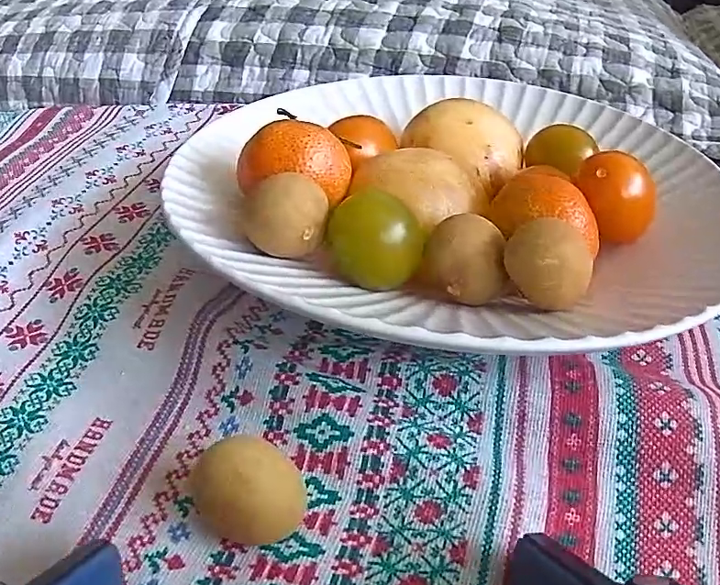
the small tan fruit @ 247,489 distance from viewpoint - 14.8cm
pixel 46,526 distance to camera - 15.7cm
depth to the white ridged plate @ 219,226 - 21.5cm
depth to pixel 672,535 - 15.6cm
pixel 105,112 distance from viewpoint - 39.0cm
depth at pixel 432,462 - 17.3cm
